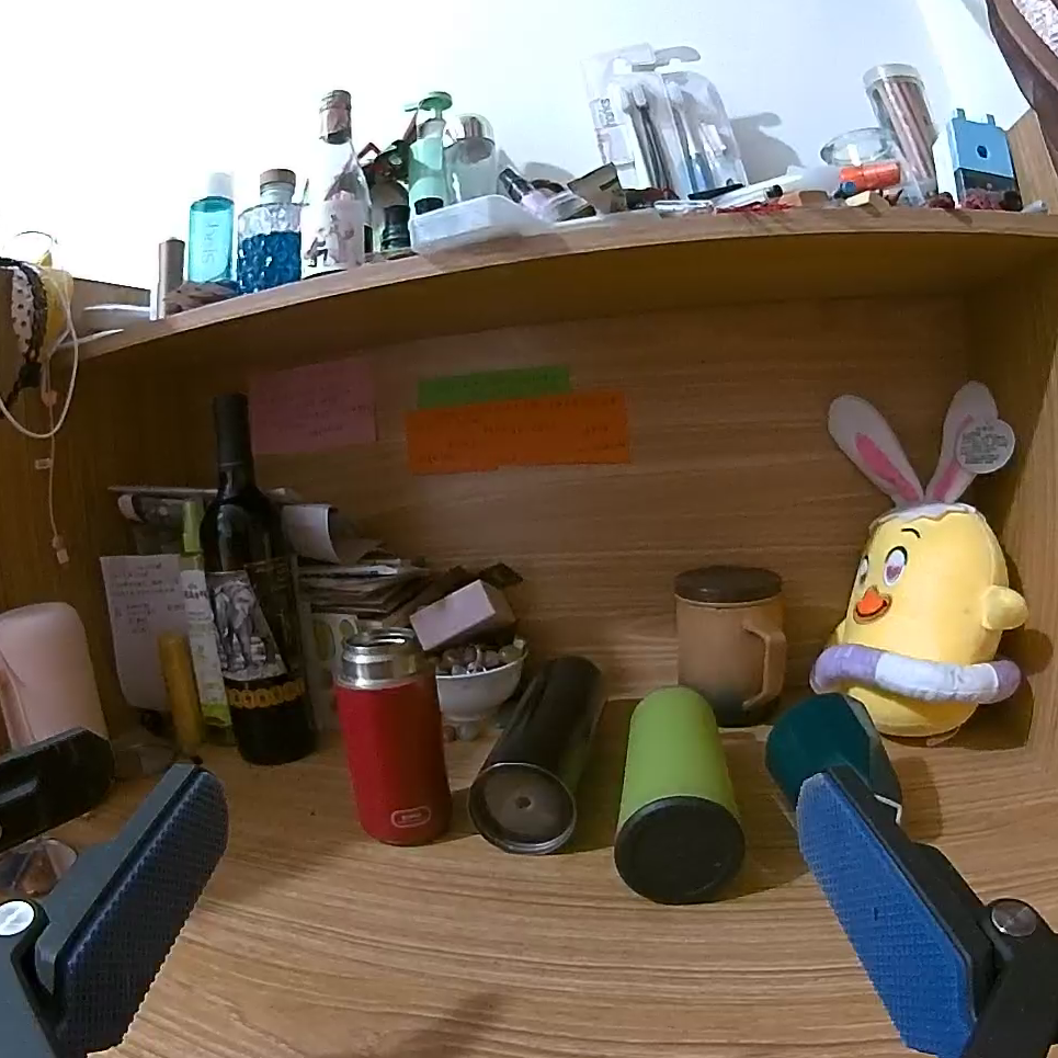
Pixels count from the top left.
> Which side of the frame, right or left, would you cut away to lose the green cup seen at x=675, y=793 while keeping the red cup seen at x=393, y=732?
right
> With x counting up from the image's left edge, would assigning the dark teal cup seen at x=823, y=732's x to the black cup seen at x=541, y=755 by mistake give an x that is too small or too large?
too large
> Which way does the red cup seen at x=393, y=732 slide in the picture if it's pulled toward the green cup seen at x=675, y=793, left or right?
right
> If a caption for this image read 'the dark teal cup seen at x=823, y=732 is on the left, the black cup seen at x=541, y=755 is on the right', would the caption contain an error?
yes
